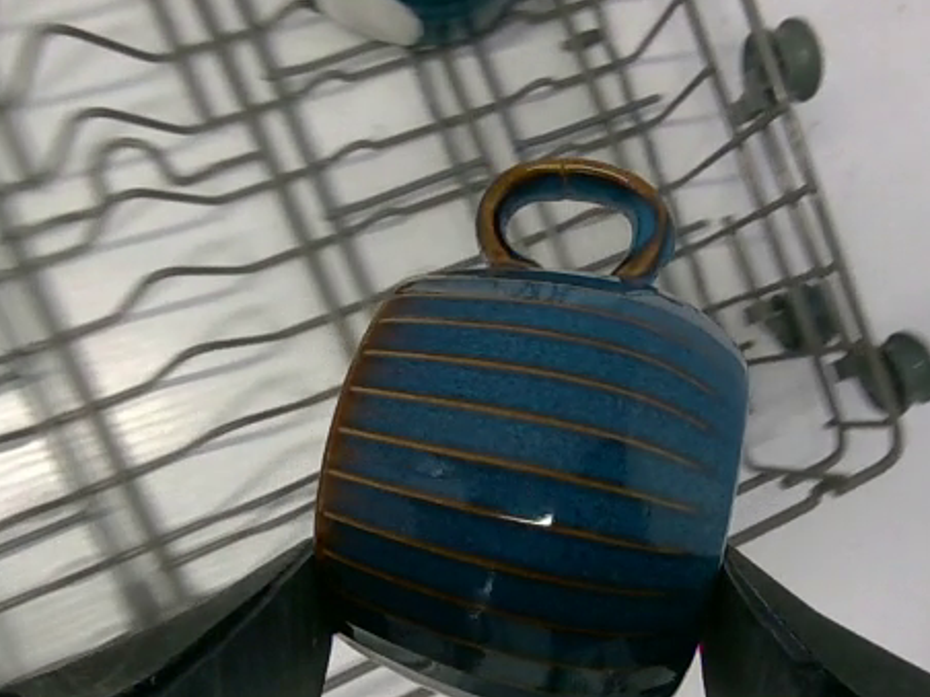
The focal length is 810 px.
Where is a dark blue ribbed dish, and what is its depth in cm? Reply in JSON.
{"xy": [533, 453], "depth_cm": 11.4}
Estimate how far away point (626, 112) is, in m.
0.351
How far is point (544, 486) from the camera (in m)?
0.113
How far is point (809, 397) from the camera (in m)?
0.381
